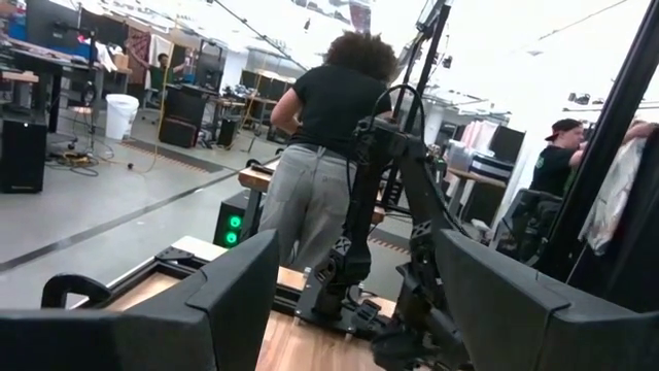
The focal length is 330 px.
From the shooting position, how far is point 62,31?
353.8 cm

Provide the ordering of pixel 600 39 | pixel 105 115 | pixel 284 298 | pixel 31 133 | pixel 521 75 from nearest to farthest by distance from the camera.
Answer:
pixel 284 298
pixel 31 133
pixel 600 39
pixel 521 75
pixel 105 115

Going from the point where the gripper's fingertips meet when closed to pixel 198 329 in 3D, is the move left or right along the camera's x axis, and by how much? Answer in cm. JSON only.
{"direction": "left", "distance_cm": 3.2}

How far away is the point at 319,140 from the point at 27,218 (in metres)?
2.409

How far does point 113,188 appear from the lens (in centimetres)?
323.6

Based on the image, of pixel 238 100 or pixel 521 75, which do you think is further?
pixel 238 100

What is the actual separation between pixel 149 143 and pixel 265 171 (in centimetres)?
411.1

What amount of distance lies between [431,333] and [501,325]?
442mm

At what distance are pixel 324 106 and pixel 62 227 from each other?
2.298 metres

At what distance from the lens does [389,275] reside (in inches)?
113.07

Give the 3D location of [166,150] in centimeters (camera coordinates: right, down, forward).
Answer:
(-250.5, -56.3, 503.2)

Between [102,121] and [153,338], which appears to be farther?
[102,121]

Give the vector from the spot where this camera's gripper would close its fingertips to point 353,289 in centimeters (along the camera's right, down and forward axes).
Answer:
(4.1, 21.5, 66.4)

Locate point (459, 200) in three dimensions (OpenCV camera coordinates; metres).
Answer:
(1.438, 0.138, 3.740)

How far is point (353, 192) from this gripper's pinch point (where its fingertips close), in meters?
0.535

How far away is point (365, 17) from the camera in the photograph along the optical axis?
477.8 centimetres

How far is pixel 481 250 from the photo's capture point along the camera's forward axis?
0.087 meters

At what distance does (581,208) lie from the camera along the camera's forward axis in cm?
56.3

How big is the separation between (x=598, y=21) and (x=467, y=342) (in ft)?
15.392

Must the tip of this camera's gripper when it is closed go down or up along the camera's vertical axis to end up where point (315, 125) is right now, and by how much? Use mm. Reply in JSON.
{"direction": "up", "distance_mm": 241}

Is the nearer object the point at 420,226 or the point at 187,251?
the point at 420,226

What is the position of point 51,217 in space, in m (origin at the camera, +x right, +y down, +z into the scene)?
(-2.046, 0.218, 2.414)

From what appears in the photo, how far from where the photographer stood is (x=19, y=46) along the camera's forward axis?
10.451ft

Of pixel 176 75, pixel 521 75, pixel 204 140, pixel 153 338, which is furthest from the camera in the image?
pixel 204 140

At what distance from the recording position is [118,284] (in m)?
0.593

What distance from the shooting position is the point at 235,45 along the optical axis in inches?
202.05

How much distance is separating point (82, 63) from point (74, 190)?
5.547 ft
